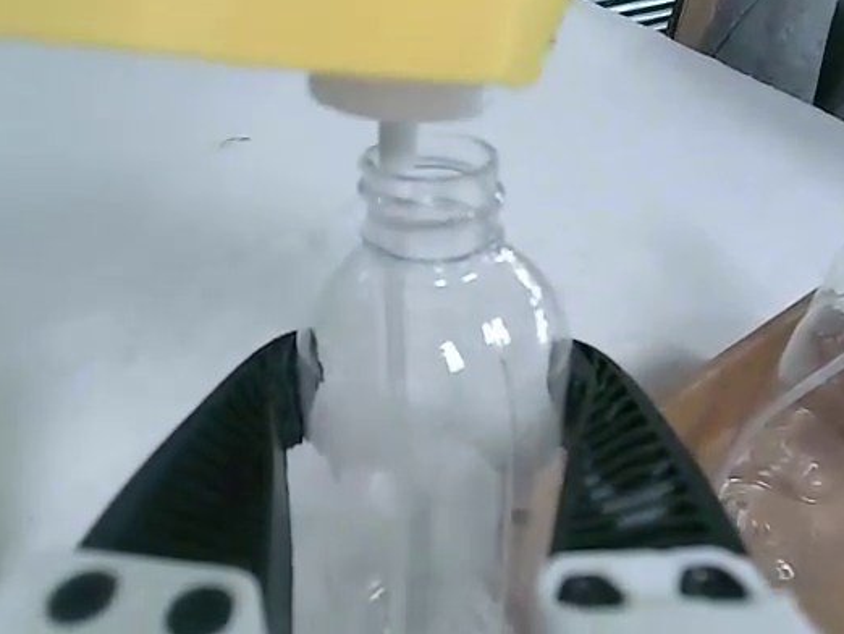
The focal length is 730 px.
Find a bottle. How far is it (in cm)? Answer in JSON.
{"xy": [435, 346], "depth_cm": 11.2}
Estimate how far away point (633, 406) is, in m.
0.11
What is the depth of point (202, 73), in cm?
42.5
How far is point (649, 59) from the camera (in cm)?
51.6
